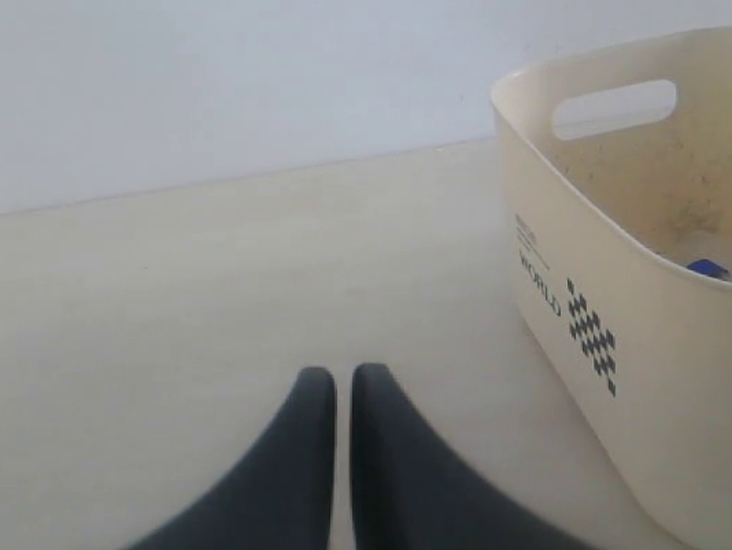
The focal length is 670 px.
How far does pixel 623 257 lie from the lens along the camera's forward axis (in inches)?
9.93

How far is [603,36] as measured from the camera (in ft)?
2.109

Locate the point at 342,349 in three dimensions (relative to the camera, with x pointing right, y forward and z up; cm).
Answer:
(-1.6, 44.3, -4.9)

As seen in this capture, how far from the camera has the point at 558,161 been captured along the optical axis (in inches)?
16.74

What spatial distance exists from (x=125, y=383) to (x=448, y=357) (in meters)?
0.215

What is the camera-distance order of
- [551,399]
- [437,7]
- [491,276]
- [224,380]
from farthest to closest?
[437,7] > [491,276] > [224,380] > [551,399]

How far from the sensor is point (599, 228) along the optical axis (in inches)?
10.41

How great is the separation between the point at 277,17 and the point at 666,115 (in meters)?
0.351

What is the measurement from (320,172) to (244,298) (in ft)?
0.712

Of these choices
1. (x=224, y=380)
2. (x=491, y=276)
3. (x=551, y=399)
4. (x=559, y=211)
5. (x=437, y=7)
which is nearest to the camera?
(x=559, y=211)

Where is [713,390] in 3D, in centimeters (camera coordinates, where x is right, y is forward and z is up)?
(11.6, 23.4, -3.9)

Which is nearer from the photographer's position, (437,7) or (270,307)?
(270,307)

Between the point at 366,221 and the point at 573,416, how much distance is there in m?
0.272

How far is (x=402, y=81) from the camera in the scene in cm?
65.5

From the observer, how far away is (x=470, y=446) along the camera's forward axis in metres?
0.359

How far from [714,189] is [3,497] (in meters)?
0.470

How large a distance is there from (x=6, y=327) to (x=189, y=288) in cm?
14.7

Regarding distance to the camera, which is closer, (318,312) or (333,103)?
(318,312)

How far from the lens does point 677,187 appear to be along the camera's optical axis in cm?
45.0

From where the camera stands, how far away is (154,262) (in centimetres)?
58.2

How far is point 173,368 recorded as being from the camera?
45.5 cm

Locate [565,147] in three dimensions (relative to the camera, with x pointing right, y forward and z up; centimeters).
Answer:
(12.2, 42.0, 7.8)
